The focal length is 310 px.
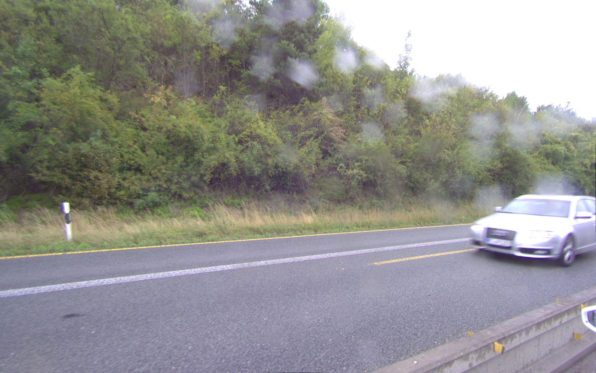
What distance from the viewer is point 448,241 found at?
8.87 meters

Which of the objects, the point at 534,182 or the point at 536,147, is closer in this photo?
the point at 534,182

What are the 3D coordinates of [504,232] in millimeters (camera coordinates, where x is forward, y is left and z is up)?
(7878, -5256, -1076)

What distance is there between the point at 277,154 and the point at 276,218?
319 cm

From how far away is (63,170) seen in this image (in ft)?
31.0

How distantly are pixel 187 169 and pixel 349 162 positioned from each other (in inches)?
324

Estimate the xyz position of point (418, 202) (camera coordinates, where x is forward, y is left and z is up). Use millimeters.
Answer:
(18142, -7003, -768)

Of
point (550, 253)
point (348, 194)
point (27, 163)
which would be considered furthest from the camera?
point (348, 194)

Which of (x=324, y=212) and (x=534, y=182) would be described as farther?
(x=534, y=182)

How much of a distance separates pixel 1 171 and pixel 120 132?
3354 millimetres

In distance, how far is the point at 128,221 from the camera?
985cm

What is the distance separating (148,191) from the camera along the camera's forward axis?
1053cm

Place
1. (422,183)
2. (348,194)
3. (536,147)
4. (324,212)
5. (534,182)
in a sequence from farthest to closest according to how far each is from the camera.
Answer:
(536,147), (534,182), (422,183), (348,194), (324,212)

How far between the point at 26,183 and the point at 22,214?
1.52 metres

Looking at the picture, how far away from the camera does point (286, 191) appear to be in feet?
48.1

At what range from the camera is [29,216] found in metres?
8.69

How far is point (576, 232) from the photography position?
6945mm

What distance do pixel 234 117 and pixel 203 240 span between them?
7.71m

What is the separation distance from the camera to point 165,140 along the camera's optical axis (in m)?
11.7

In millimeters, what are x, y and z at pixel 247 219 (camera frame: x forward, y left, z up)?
(11291, 1957, -1099)

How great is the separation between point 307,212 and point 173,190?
18.0ft

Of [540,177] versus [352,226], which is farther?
[540,177]

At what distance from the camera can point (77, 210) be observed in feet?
31.4
